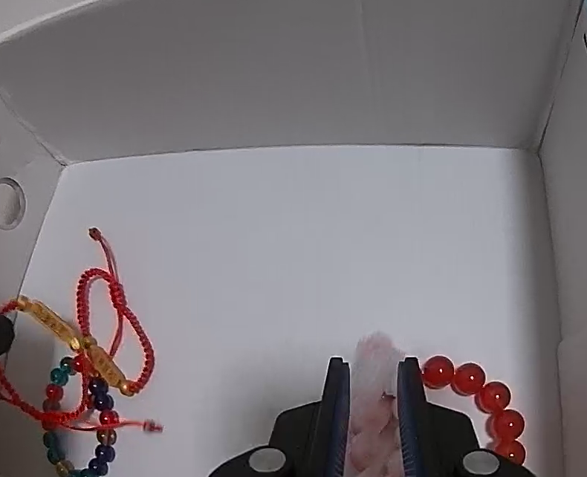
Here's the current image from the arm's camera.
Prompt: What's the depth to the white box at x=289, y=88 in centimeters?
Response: 22.8 cm

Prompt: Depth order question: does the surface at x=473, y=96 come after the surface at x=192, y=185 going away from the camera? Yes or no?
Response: no

